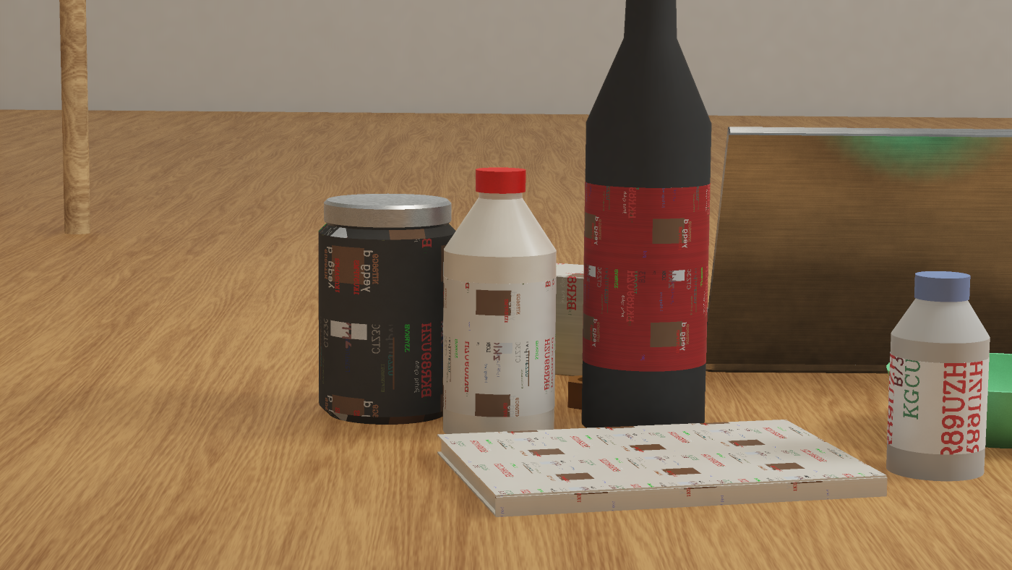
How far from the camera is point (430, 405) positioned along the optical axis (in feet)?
4.07

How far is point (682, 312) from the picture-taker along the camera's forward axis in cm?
120.4

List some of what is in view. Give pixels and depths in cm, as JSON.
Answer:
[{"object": "book", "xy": [654, 467], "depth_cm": 108.2}]

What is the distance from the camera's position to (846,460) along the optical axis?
1.10 meters

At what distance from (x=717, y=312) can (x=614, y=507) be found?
1.226 ft

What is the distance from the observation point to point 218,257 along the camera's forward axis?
2018mm

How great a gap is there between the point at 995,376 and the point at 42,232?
125.3 cm

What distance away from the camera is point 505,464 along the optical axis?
3.560ft

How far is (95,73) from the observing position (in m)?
4.51

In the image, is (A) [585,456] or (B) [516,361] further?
(B) [516,361]

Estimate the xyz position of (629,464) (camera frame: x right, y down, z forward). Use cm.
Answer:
(6.7, 9.7, 108.9)

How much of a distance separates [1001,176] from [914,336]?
0.24 m

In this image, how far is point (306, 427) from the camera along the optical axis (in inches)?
48.35

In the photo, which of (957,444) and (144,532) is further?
(957,444)

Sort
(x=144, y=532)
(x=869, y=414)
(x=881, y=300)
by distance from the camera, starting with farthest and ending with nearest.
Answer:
(x=881, y=300) → (x=869, y=414) → (x=144, y=532)

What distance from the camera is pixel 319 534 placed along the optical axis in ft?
3.23

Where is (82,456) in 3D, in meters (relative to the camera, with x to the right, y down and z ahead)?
(-0.241, 0.098, 1.144)

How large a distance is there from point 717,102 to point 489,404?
134.64 inches
